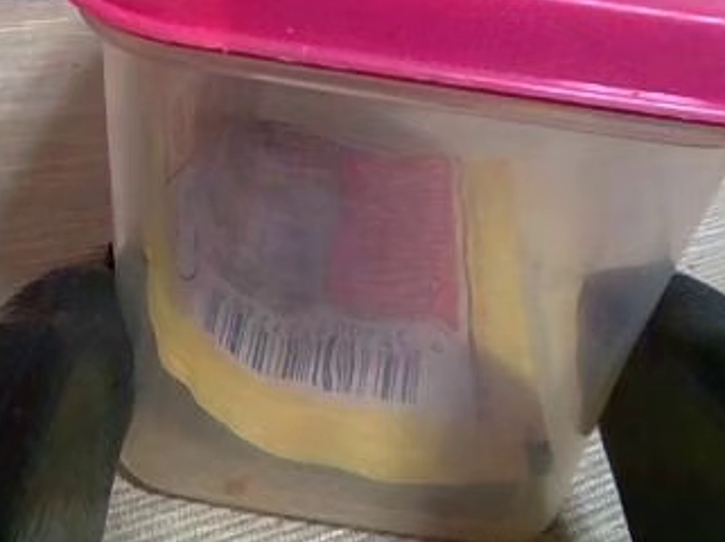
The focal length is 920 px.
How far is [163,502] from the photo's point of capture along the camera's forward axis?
4.10 inches

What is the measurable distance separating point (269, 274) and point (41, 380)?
0.024 meters

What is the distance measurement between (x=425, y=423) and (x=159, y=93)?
44 mm

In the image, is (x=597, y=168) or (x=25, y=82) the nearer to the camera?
(x=597, y=168)

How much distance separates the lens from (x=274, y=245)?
85 millimetres

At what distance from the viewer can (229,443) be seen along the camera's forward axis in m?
0.099

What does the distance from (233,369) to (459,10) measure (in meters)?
0.045

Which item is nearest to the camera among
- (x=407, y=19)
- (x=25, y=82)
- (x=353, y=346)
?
(x=407, y=19)

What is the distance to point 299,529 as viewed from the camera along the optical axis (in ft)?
0.343

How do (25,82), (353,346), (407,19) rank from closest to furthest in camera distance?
1. (407,19)
2. (353,346)
3. (25,82)

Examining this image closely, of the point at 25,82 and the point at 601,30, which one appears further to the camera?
the point at 25,82

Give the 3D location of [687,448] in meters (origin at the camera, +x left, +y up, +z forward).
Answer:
(-0.028, -0.015, 0.083)

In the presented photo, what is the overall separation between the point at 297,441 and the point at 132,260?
26 millimetres

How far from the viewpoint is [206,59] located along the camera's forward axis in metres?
0.067

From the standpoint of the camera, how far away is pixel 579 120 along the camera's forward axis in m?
0.070

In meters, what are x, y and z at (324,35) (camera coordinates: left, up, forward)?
(0.003, 0.017, 0.066)

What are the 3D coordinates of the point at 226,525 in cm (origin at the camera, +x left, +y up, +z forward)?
(1.5, -2.8, 10.3)

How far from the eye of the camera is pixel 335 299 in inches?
3.50

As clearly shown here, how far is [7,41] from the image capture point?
0.186 meters

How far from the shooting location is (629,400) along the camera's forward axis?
95 mm

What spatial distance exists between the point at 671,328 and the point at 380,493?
3.6cm
